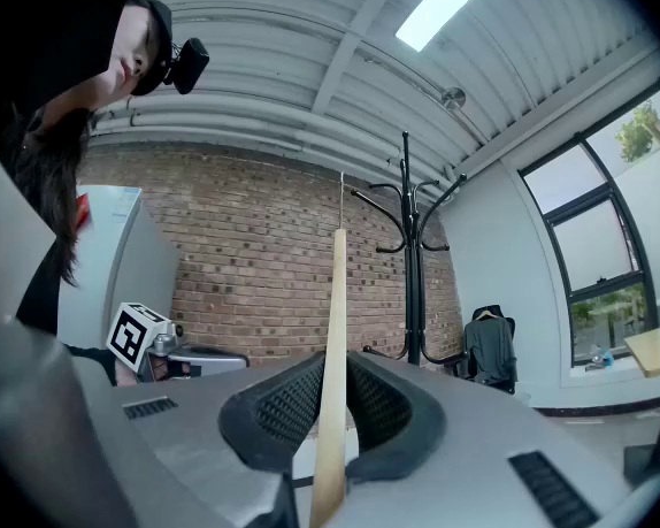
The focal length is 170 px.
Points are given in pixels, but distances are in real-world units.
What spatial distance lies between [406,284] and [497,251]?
1.792 metres

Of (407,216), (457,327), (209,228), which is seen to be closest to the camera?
(407,216)

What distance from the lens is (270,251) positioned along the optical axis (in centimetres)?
111.3

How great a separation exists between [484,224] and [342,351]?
7.432ft

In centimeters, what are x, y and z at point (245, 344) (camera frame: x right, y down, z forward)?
(-48.5, 45.9, 89.7)

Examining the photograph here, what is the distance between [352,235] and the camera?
4.606 ft

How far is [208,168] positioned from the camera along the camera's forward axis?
43.03 inches

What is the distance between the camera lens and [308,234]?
1.255 m

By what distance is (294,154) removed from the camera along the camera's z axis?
4.557 feet

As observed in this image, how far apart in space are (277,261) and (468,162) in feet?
7.816

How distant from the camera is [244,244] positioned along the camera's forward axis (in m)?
1.058

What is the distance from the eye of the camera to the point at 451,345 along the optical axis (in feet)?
4.935

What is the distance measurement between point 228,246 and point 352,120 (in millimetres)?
1552

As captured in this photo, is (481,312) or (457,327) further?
(457,327)

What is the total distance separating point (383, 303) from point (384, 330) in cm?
21.7

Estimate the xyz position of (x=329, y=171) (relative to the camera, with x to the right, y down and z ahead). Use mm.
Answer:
(-11, -869, 1525)

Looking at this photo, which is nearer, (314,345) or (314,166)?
(314,345)

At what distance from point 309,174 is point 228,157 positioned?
2.313 ft

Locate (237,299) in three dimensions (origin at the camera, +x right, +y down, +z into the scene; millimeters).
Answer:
(-544, 210, 953)

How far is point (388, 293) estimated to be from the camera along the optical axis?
137.3 cm

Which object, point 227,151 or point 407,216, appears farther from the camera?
point 227,151

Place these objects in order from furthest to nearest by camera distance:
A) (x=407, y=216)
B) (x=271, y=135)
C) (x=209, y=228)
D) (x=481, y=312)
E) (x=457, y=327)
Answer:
1. (x=457, y=327)
2. (x=481, y=312)
3. (x=271, y=135)
4. (x=209, y=228)
5. (x=407, y=216)

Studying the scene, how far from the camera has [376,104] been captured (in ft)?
3.901
